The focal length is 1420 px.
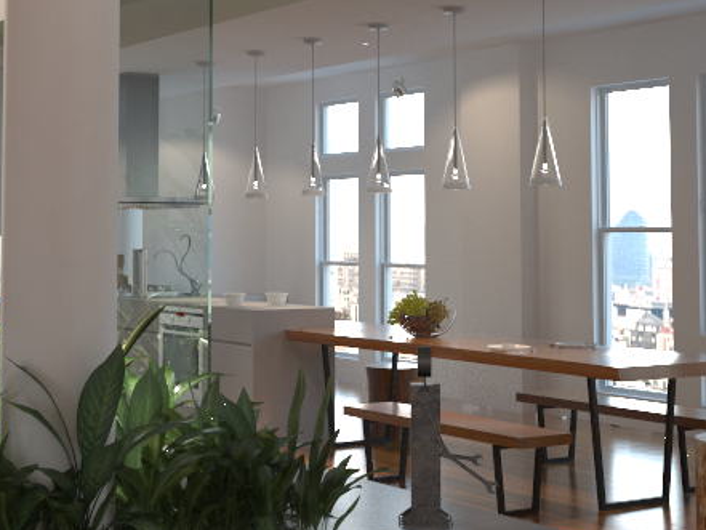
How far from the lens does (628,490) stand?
24.2ft

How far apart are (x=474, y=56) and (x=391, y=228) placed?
1.97 metres

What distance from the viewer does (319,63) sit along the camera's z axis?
10136mm

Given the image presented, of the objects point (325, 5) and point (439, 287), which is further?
point (439, 287)

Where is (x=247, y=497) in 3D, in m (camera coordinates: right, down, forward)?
(-0.32, 0.69, 4.30)

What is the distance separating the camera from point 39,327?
390 centimetres

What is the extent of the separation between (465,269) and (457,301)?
386 millimetres

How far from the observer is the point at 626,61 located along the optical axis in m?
9.69

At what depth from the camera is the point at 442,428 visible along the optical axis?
693 cm

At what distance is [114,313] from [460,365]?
7435 mm

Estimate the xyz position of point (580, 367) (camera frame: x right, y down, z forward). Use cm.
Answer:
(104, 47, 665)

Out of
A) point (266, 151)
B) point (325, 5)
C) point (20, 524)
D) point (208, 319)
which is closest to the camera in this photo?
point (20, 524)

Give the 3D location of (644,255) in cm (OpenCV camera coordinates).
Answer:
(197, -7, 972)

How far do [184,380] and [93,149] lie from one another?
1.45 meters

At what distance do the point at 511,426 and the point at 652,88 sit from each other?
3664 millimetres

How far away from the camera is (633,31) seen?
9638 mm

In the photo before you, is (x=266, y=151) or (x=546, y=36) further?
(x=266, y=151)

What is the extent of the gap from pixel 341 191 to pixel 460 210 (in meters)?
1.90

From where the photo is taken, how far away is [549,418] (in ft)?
33.4

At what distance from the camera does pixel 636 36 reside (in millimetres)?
9609

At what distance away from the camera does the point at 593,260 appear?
10025mm

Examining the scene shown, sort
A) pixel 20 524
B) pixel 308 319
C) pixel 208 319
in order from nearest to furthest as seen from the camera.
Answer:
1. pixel 20 524
2. pixel 208 319
3. pixel 308 319

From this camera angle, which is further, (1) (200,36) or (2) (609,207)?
(2) (609,207)
